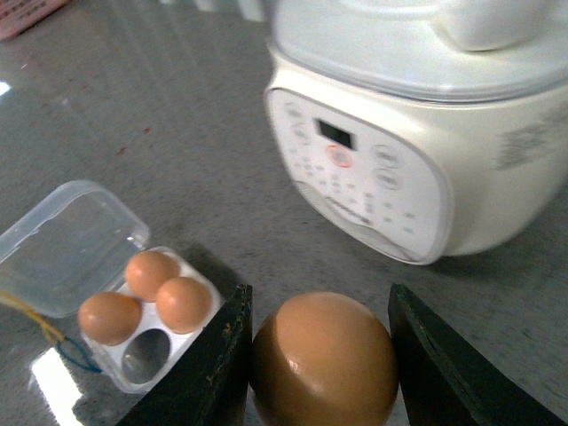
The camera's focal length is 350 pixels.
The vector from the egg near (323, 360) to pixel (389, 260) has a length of 0.231 meters.
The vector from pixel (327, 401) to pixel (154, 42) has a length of 0.797 meters.
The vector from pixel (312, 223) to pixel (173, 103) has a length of 0.340 meters.
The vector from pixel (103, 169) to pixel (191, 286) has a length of 0.309 meters.
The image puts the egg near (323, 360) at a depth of 0.080 meters.
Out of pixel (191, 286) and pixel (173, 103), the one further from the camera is pixel (173, 103).
